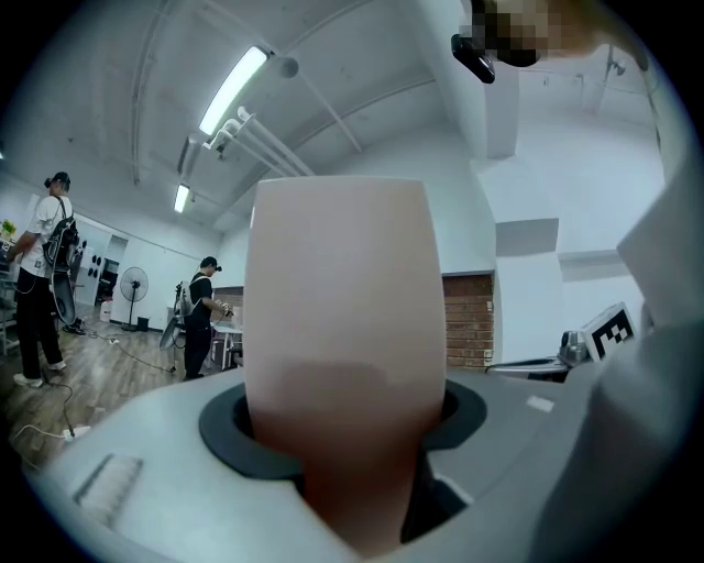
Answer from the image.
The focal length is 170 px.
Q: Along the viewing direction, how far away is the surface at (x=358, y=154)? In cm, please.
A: About 187.6 cm
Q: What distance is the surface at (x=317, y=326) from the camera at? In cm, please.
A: About 6.1 cm
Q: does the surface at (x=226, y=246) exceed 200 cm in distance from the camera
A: Yes
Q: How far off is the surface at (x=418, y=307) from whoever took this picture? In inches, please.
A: About 2.5 in
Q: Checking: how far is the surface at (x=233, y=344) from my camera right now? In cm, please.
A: About 187.9 cm
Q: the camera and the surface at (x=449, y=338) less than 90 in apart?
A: Yes
